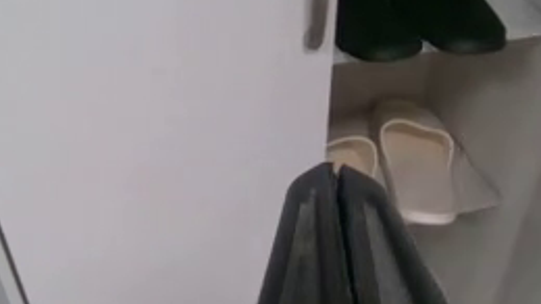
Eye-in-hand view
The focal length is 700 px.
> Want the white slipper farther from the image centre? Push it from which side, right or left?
left
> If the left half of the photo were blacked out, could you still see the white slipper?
yes
